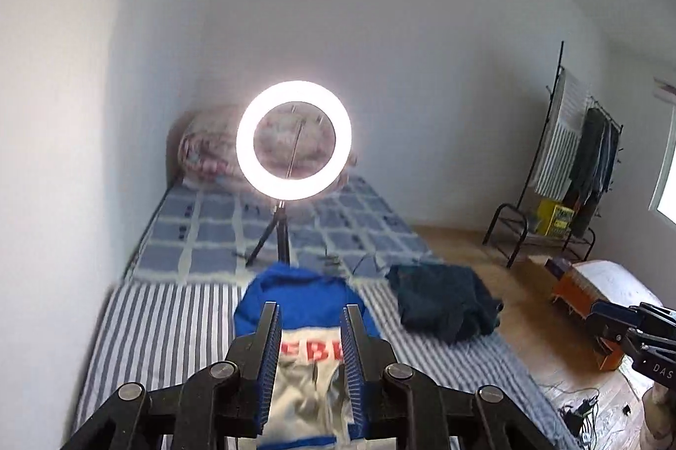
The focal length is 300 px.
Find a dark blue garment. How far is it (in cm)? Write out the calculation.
Pixel: (312, 299)
Edges: (241, 299), (362, 299)
Apparent size = 362 − 241 = 121 px
Actual size ≈ 28.6 cm
Depth = focal length × actual size / apparent size = 300 × 28.6 / 121 = 70.9 cm
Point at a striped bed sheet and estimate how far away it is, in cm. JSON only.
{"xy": [160, 333], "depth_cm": 53.5}
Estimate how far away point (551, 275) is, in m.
1.62
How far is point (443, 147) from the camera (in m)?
1.93
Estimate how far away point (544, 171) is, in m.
1.76
